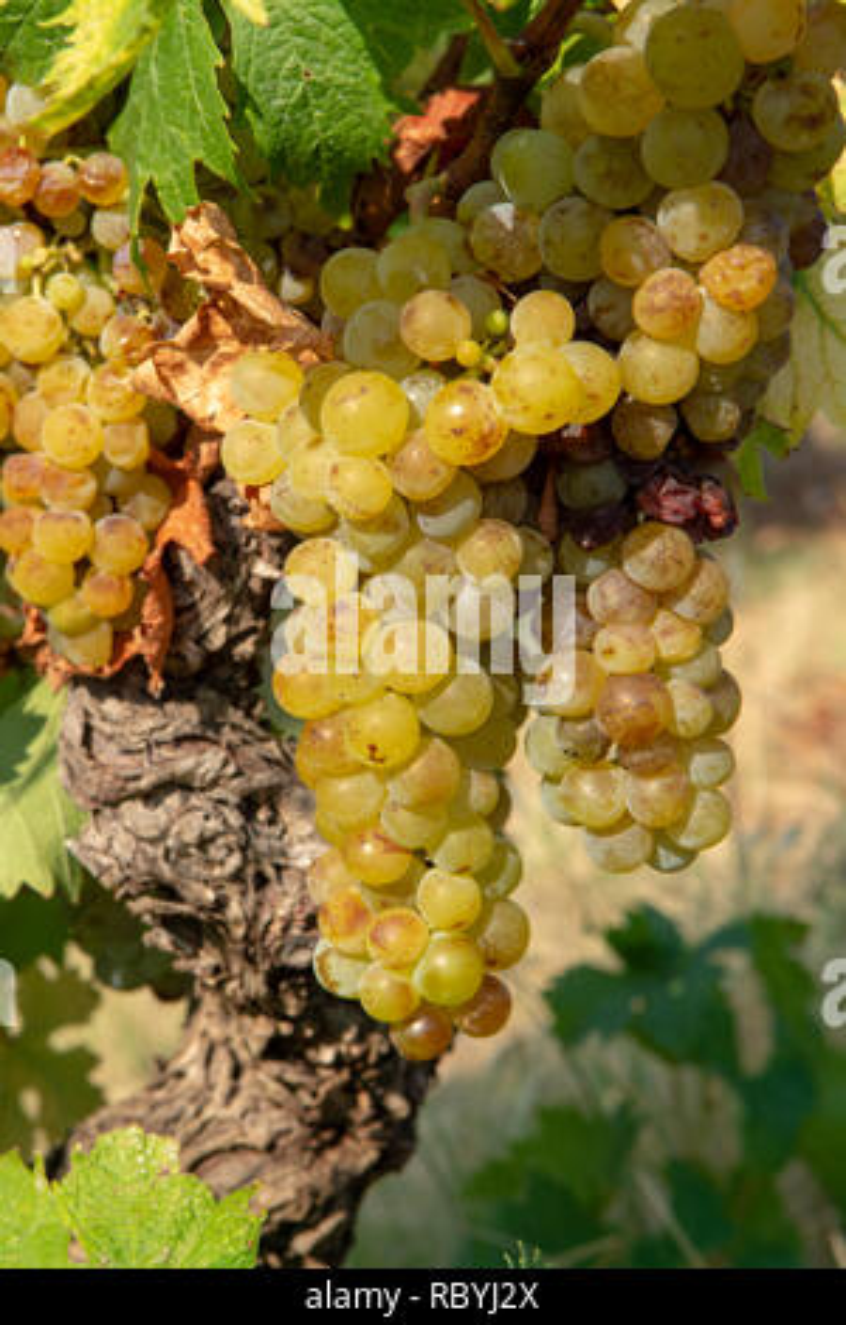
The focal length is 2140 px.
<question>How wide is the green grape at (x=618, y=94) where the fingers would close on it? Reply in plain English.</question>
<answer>Just about 1.6 centimeters.</answer>
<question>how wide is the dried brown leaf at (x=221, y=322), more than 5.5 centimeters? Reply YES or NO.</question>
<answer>NO</answer>
